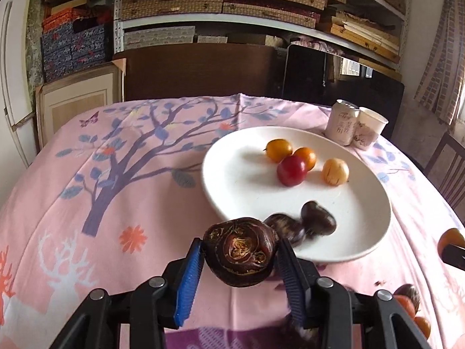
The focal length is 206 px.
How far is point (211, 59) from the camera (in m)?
0.905
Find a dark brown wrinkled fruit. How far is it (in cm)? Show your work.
Pixel: (242, 252)
Opposite edges: (205, 260), (277, 245)
Apparent span = √((277 - 205)² + (260 - 245)²) = 74 px
True span ≈ 4.1 cm
Distance = focal length · true span / apparent span = 206 · 4.1 / 74 = 11.4 cm
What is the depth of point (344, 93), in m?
1.022
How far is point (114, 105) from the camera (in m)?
0.447
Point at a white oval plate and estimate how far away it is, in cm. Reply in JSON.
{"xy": [243, 187], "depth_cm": 26.0}
